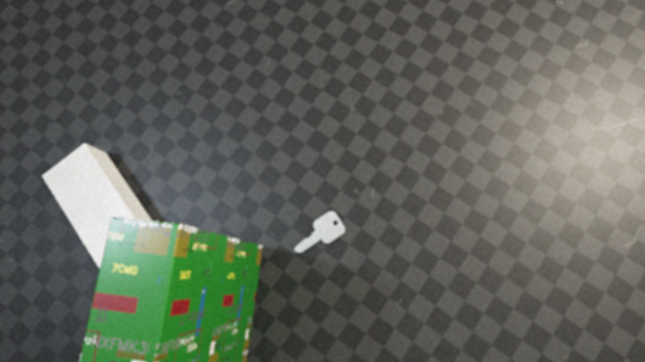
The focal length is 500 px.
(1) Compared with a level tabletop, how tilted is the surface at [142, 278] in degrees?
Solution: about 0°
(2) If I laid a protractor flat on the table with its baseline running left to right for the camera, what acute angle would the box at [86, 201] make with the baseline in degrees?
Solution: about 51°
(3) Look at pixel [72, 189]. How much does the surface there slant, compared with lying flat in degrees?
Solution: about 0°
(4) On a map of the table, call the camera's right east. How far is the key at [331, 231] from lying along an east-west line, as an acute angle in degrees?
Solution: about 33°
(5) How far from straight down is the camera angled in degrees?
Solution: about 13°
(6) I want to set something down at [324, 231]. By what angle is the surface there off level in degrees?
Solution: about 1°
